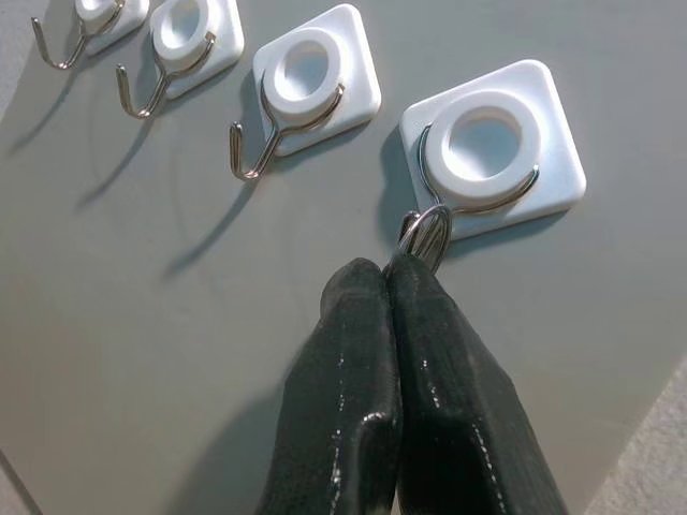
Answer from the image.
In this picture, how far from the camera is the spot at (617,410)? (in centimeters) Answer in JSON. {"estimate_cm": 10.0}
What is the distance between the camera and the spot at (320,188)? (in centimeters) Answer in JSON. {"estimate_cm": 13.6}
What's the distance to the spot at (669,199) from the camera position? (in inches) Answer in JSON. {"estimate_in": 3.9}
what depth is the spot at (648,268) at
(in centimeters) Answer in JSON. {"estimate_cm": 9.9}
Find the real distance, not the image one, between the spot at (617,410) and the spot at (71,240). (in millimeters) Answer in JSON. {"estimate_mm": 190}
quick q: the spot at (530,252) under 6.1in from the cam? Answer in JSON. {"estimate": true}
